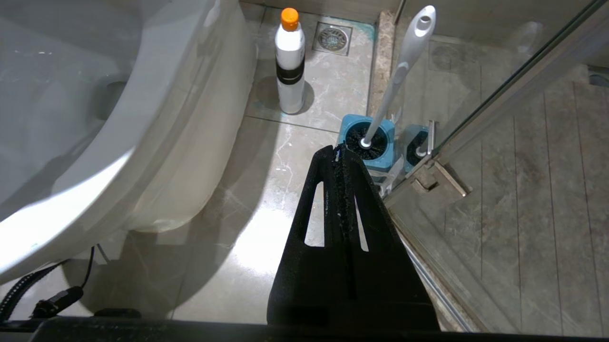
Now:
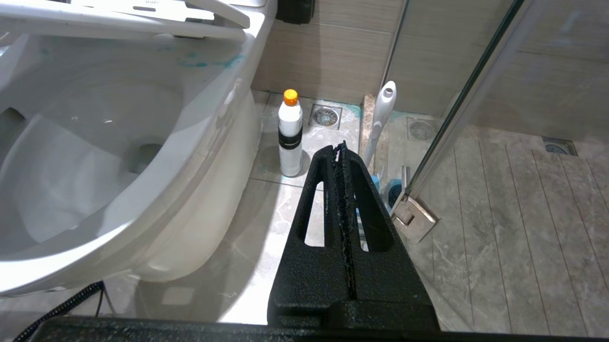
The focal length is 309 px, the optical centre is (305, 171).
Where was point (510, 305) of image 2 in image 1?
[522, 259]
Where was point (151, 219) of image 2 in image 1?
[118, 195]
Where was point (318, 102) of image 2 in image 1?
[323, 20]
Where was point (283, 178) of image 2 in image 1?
[283, 116]
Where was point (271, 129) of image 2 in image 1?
[268, 56]
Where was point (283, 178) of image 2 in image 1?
[282, 115]
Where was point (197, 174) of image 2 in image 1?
[174, 130]
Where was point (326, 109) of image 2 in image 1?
[333, 29]
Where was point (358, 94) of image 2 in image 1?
[372, 9]
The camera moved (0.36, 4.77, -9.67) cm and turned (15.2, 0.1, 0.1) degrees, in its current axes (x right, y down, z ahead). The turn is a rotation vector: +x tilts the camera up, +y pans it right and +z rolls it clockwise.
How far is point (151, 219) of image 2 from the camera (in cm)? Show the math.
Match in image 1: (118, 195)
Lens distortion: small
Corrected for the turn = (118, 195) rotated by (-15.2, -0.1, -0.1) degrees = (106, 282)
Parallax in y = 282 - 219 = 63 px
Pixels from centre = 282 - 171 = 111 px
Depth = (focal length * move down - pixels from centre * move ahead) / parallax = (309 * 4.77 - 111 * (-9.67)) / 63 = (1473.93 - (-1073.37)) / 63 = 2547.3 / 63 = 40.4 cm
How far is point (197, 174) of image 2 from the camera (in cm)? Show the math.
Match in image 1: (174, 130)
Lens distortion: small
Corrected for the turn = (174, 130) rotated by (-15.2, -0.1, -0.1) degrees = (173, 213)
Parallax in y = 213 - 174 = 39 px
Pixels from centre = 213 - 171 = 42 px
Depth = (focal length * move down - pixels from centre * move ahead) / parallax = (309 * 4.77 - 42 * (-9.67)) / 39 = (1473.93 - (-406.14)) / 39 = 1880.07 / 39 = 48.2 cm
